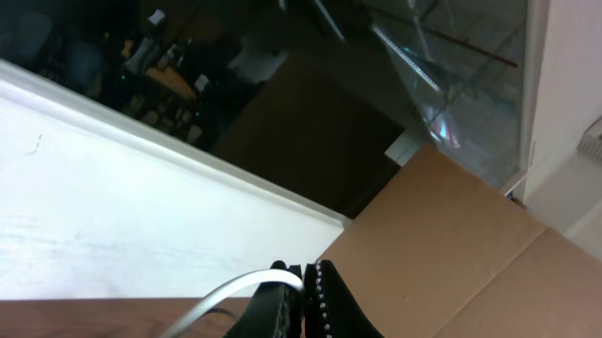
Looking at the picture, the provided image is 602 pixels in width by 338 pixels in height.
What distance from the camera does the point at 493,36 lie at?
113.2 cm

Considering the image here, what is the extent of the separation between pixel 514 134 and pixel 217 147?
184.9 cm

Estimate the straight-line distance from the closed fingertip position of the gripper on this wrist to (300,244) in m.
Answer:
0.91

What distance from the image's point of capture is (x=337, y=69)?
0.80 meters

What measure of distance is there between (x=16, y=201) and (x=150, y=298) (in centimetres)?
39.9

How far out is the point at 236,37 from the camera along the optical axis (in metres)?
0.59

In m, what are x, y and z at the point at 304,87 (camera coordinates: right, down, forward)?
(0.003, -0.202, 0.756)

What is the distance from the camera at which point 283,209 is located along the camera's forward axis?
822 millimetres

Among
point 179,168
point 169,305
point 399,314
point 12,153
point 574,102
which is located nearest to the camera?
point 12,153

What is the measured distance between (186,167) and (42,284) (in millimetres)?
325

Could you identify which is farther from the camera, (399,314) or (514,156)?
(514,156)

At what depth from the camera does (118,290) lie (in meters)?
0.65

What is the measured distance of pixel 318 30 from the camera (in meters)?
0.70

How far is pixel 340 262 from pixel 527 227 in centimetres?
56.7

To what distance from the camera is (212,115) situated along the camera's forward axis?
2.076ft

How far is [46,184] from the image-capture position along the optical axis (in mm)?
443

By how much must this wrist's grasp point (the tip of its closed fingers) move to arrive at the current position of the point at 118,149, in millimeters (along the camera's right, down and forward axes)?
(-287, -65, 380)

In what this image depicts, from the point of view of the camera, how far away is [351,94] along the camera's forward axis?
87.0 centimetres

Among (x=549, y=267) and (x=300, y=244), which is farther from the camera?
(x=300, y=244)

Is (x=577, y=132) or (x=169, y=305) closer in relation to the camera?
(x=169, y=305)

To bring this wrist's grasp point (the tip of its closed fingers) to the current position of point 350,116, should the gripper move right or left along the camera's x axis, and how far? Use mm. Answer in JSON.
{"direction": "right", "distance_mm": 141}

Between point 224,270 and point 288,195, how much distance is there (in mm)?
270

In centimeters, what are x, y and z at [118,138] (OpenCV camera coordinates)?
(-28.4, -4.8, 46.7)

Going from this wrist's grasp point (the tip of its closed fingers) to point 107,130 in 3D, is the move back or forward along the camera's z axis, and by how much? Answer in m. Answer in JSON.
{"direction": "forward", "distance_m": 0.357}

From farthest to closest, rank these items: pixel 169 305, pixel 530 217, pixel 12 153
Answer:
pixel 530 217 > pixel 169 305 > pixel 12 153

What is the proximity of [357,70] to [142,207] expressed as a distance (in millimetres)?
632

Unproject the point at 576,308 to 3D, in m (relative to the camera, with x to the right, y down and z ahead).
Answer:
(0.645, 0.329, 0.716)
